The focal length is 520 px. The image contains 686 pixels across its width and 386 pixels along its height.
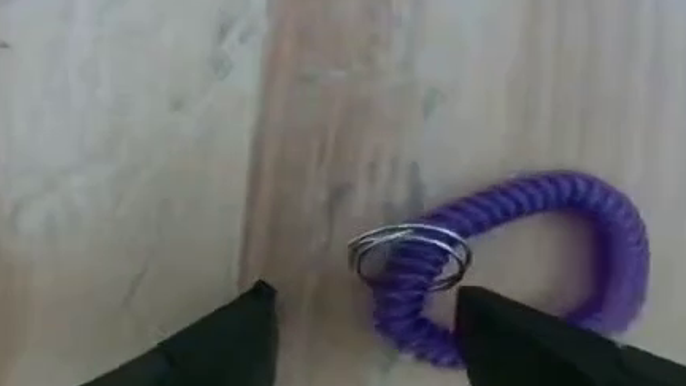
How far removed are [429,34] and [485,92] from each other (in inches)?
0.68

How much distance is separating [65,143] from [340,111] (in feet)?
0.176

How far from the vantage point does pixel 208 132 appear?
101mm

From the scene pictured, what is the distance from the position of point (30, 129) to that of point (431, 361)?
0.298ft

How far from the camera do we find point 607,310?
112 mm

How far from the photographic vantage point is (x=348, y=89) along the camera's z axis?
4.24 inches

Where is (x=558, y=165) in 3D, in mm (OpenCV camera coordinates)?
(47, -6, 117)

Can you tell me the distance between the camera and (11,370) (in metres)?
0.090

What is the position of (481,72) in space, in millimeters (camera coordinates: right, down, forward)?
(29, -25, 114)

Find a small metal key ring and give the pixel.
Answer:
(413, 254)

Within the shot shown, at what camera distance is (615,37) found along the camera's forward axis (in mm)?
120

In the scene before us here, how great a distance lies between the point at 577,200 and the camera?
111 mm

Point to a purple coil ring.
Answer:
(548, 267)

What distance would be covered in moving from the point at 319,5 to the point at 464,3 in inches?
1.21

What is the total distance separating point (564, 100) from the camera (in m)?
0.117

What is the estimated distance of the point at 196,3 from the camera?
0.100 meters
